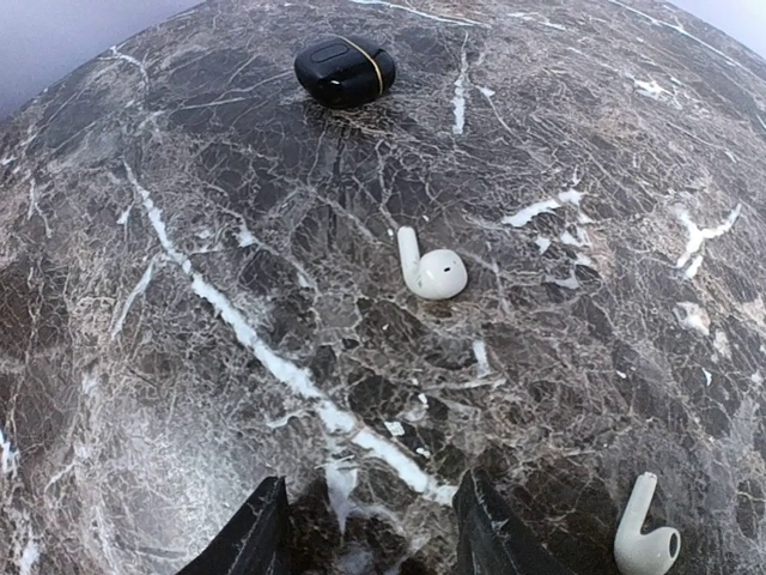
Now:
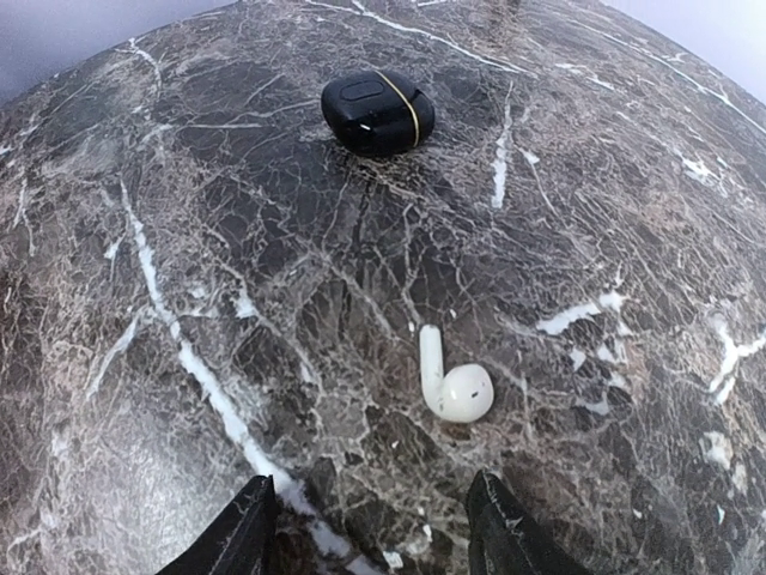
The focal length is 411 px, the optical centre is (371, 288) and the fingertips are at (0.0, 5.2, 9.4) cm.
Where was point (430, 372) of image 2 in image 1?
[409, 261]
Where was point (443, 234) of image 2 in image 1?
[411, 159]
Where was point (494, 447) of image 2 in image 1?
[475, 321]
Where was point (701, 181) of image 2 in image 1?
[654, 97]
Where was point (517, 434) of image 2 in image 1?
[494, 308]
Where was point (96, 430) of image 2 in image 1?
[122, 362]
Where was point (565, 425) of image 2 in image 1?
[538, 299]
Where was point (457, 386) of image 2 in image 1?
[431, 265]
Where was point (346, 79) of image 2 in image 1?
[314, 47]
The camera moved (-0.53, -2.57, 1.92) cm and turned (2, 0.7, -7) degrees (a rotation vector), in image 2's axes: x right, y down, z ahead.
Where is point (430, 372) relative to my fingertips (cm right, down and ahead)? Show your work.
In image 1: (409, 261)
Lens distortion: small
With the camera's turn undone = (409, 261) rotated by (-2, -0.7, 7) degrees = (406, 280)
Parallax in y = 280 - 372 = -92 px
Pixels from centre = 280 - 288 = -8 px
Depth = (focal length · move down - pixels from centre · move ahead) / parallax = (411 · (-2.57) - (-8) · 1.92) / (-92) = (-1056.27 - (-15.36)) / (-92) = -1040.91 / (-92) = 11.3 cm
Right of the camera = (x - centre x) · depth / focal length = (430 - 371) · 11.3 / 411 = 1.6 cm
Down from the camera = (y - centre y) · depth / focal length = (372 - 288) · 11.3 / 411 = 2.3 cm
Offset = (right, down, depth) - fingertips = (1.6, 2.3, 11.3) - (0.0, 5.2, 9.4) = (1.6, -2.9, 1.9) cm
Is that point where the fingertips would close? no
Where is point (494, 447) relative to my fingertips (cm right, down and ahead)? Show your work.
In image 1: (475, 321)
Lens distortion: too large to triangulate
Depth by eye ≈ 10.4 cm
Right of the camera ≈ 3.4 cm
Down from the camera ≈ 4.4 cm
Offset = (right, down, depth) - fingertips = (3.4, 4.4, 10.4) - (0.0, 5.2, 9.4) = (3.4, -0.8, 1.0) cm
Is that point where the fingertips would close? maybe
